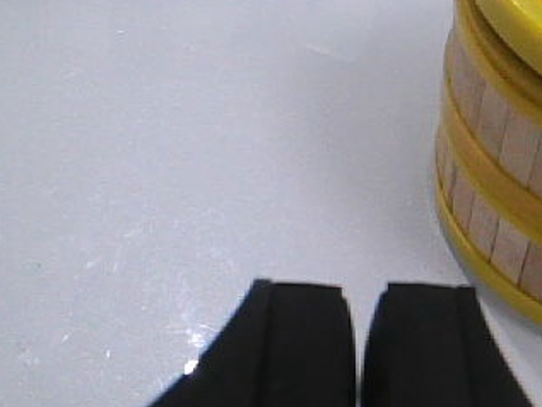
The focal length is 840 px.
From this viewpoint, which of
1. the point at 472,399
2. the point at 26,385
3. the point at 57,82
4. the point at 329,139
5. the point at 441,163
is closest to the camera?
the point at 472,399

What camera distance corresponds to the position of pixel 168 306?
0.41 m

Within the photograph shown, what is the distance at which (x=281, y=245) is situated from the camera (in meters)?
0.42

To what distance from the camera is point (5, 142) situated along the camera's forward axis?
482 millimetres

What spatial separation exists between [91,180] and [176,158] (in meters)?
0.05

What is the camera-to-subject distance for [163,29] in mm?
546

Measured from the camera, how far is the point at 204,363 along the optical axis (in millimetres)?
94

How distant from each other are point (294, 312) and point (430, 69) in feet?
1.39

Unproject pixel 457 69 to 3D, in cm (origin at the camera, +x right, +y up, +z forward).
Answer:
(8.2, 5.9, 36.2)

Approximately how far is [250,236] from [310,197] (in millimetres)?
40

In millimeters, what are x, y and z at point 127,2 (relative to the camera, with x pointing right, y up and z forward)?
(-95, 134, 567)

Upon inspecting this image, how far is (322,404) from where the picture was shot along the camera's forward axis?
0.290ft

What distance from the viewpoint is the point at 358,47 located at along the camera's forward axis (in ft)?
1.72

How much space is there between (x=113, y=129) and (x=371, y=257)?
0.557 ft

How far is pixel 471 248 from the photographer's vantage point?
396 millimetres

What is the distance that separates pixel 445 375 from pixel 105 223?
0.36m

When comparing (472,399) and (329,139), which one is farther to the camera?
(329,139)

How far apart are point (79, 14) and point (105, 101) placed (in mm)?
91

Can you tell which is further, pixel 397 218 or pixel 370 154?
pixel 370 154

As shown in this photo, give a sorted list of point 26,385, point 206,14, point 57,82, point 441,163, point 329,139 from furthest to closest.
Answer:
point 206,14 > point 57,82 > point 329,139 > point 441,163 > point 26,385

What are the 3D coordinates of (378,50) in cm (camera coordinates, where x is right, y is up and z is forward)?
(6.8, 9.7, 52.3)

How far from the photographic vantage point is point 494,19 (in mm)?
310

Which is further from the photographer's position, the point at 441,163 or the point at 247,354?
the point at 441,163
